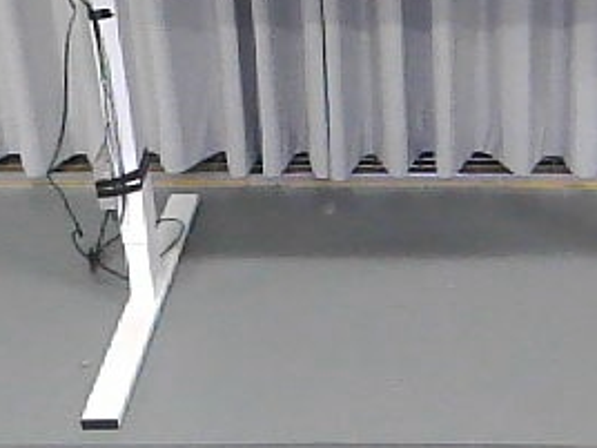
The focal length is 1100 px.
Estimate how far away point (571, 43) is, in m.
2.334
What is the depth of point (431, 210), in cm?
240.8
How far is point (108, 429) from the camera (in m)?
1.826
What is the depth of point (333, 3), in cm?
227.4
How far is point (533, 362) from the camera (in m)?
1.934
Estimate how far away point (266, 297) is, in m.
2.134
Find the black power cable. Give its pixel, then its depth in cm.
(128, 172), 195.4 cm
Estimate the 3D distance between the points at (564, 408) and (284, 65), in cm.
94.2
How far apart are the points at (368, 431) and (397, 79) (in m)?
0.793
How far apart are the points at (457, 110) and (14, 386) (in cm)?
101.7
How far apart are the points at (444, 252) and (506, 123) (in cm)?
34.6
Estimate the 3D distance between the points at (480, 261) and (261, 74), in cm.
61.5
